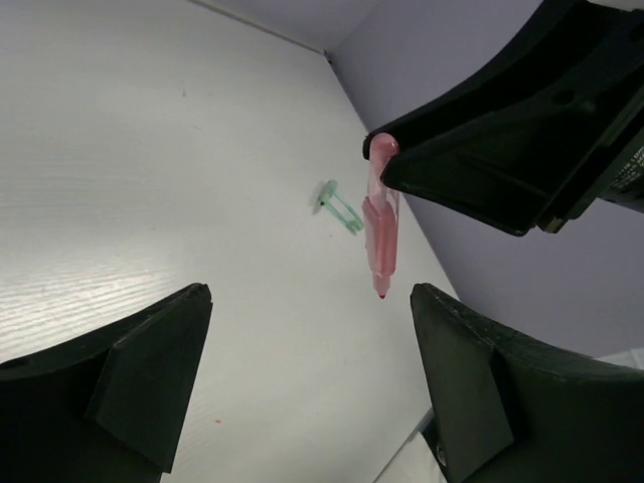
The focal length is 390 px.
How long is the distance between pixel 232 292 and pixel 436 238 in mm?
569

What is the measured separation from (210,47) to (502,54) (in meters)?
0.493

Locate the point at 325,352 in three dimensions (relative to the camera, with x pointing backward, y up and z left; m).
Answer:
(-0.452, -0.121, -0.001)

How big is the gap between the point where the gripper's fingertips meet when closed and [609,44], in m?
0.157

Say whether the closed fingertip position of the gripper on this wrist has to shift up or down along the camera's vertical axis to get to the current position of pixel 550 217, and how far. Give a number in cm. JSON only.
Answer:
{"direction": "up", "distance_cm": 3.1}

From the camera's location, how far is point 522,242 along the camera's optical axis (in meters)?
0.755

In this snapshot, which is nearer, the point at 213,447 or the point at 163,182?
the point at 213,447

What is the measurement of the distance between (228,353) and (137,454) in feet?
0.916

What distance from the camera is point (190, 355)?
12.7 cm

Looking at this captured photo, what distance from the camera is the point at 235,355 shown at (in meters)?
0.368

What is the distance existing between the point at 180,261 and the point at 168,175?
3.86 inches

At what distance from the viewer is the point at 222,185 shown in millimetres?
456

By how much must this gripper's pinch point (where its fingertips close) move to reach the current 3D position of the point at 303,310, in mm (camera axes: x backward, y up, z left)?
(-309, -57, 19)

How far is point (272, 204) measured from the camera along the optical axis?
1.657 feet

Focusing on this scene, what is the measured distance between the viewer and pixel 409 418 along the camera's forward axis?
507 millimetres

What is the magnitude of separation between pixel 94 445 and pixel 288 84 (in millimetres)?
689

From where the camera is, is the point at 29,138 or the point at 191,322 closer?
the point at 191,322

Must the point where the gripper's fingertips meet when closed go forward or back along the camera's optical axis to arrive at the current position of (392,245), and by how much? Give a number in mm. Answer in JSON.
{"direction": "forward", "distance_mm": 54}

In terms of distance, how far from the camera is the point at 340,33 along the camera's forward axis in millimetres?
882

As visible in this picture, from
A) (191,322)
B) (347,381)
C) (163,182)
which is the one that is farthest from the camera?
(347,381)

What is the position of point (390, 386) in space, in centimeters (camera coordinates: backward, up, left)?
(-50.9, -18.1, -8.6)

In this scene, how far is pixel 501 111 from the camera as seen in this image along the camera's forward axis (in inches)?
6.58

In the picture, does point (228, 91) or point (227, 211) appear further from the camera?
point (228, 91)

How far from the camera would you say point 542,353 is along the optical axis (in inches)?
3.11

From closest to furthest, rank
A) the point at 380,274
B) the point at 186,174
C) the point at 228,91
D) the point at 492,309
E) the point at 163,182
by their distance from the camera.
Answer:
1. the point at 380,274
2. the point at 163,182
3. the point at 186,174
4. the point at 228,91
5. the point at 492,309

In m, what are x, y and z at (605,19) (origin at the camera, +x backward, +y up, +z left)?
(-0.177, 0.103, -0.127)

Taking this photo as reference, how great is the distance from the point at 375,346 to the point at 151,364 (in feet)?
1.485
